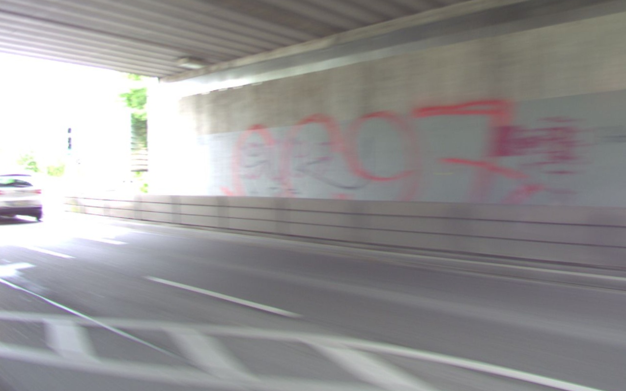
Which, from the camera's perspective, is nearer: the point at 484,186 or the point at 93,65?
the point at 484,186

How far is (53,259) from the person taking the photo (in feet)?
31.0

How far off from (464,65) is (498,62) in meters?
0.77

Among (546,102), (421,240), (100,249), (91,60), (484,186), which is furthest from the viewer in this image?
(91,60)

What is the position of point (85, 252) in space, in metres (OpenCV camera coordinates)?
(-4.42, 1.08, 10.20)

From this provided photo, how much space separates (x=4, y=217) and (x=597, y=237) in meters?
15.8

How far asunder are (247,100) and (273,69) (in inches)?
55.8

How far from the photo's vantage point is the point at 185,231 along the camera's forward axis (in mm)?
12319

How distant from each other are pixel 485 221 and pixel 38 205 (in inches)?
549

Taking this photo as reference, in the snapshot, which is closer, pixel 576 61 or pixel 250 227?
pixel 576 61

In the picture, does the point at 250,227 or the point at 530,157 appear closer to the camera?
the point at 530,157

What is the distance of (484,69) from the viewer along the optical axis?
9464 millimetres

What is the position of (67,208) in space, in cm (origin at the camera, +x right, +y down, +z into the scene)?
(-903, 43, 1926)

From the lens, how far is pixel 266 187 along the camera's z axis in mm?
14445

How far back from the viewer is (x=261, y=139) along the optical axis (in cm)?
1457

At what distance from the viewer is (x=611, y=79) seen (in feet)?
25.7

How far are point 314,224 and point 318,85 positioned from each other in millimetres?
4624

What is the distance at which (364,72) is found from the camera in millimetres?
11663

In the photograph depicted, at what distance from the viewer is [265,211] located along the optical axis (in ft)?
35.3

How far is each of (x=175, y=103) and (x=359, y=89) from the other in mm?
8657

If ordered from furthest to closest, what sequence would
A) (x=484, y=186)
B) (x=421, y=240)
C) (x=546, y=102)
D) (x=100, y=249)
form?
(x=100, y=249)
(x=484, y=186)
(x=546, y=102)
(x=421, y=240)

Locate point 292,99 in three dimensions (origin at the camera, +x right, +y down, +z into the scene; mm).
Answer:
(-550, -2591, 13570)

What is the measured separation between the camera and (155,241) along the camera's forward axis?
11.6 m
